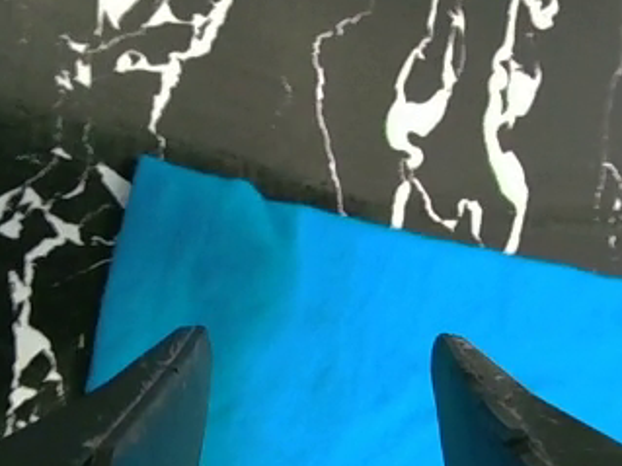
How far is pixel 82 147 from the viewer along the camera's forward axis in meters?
0.16

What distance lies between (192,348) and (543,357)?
15.8cm

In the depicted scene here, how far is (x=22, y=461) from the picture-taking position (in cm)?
7.8

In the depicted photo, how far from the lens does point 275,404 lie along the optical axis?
0.609 feet

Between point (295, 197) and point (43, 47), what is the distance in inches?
2.69

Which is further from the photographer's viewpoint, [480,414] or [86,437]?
[480,414]

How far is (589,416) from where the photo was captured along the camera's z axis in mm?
268

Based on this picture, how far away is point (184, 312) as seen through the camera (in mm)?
168

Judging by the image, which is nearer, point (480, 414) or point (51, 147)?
point (480, 414)

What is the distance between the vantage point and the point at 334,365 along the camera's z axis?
0.643ft

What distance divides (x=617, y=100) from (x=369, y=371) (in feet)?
0.48

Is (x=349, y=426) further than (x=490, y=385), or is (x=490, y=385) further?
(x=349, y=426)

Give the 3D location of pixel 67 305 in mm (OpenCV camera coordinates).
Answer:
(-50, 15, 156)

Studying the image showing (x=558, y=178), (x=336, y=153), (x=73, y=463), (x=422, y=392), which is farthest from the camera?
(x=558, y=178)

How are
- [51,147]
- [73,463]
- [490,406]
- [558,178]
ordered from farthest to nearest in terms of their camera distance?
1. [558,178]
2. [51,147]
3. [490,406]
4. [73,463]

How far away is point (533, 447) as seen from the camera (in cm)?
8.6

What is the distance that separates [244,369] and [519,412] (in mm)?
94

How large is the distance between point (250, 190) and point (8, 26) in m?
0.06

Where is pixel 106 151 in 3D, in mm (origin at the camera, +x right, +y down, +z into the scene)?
(-42, -17, 159)

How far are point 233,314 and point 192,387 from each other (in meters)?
0.05

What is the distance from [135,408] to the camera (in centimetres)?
9.6

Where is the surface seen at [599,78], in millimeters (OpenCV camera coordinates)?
(102, -54, 266)

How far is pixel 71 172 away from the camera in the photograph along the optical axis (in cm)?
15.5
